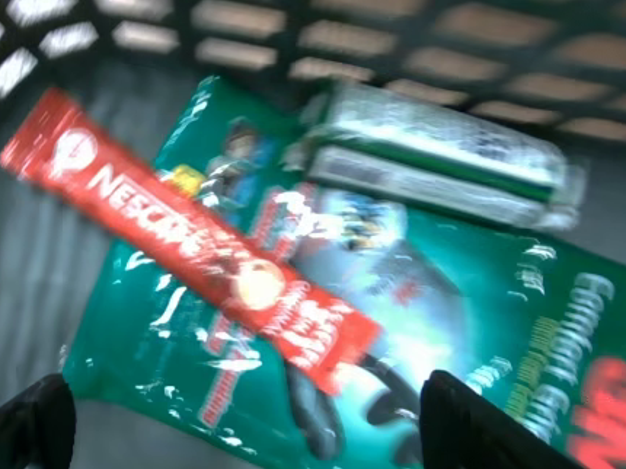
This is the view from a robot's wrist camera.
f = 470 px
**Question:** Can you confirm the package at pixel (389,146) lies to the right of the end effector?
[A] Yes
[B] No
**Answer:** [A] Yes

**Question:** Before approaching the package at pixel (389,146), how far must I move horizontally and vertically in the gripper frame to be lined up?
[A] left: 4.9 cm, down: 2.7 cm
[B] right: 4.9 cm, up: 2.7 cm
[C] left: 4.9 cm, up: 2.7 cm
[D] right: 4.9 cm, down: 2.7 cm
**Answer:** [B] right: 4.9 cm, up: 2.7 cm

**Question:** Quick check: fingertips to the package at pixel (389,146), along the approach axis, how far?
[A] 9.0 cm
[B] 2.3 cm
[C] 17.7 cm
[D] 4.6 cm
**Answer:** [A] 9.0 cm

